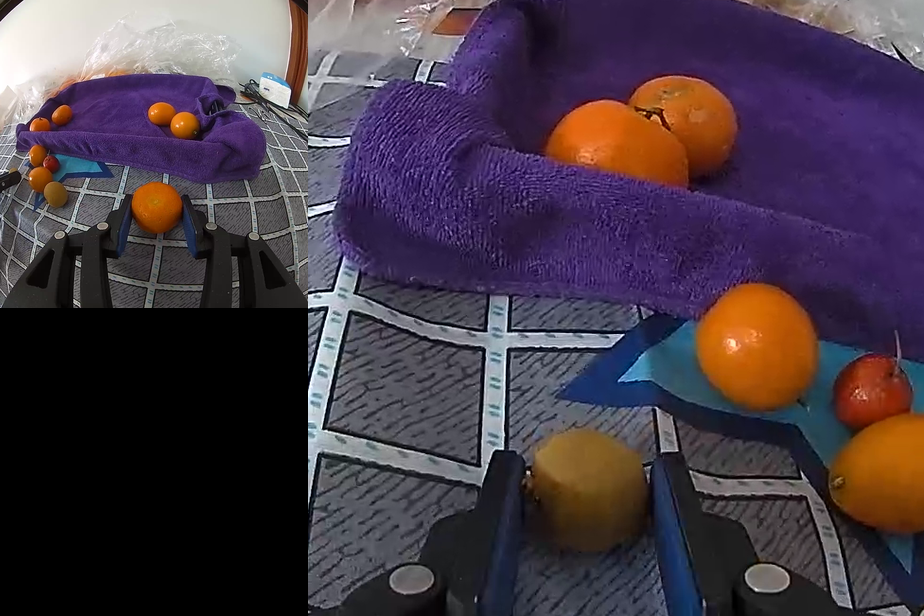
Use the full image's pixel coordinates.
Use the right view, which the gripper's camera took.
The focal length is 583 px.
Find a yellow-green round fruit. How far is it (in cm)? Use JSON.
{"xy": [587, 490], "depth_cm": 11.1}
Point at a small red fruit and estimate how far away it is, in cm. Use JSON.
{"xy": [872, 390], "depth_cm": 14.3}
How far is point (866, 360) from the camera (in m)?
0.15
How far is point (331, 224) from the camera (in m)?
0.16
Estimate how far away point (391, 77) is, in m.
0.21
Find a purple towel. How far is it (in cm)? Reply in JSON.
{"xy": [833, 193], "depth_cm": 22.4}
